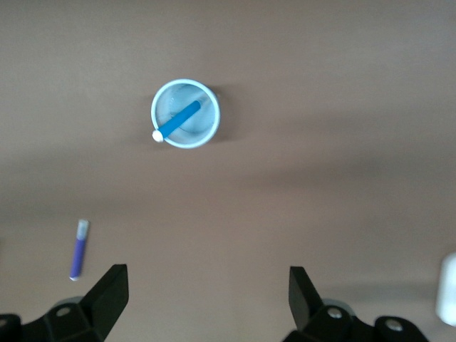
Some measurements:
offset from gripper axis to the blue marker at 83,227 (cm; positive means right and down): [-26.3, 8.6]
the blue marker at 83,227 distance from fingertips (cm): 44.5
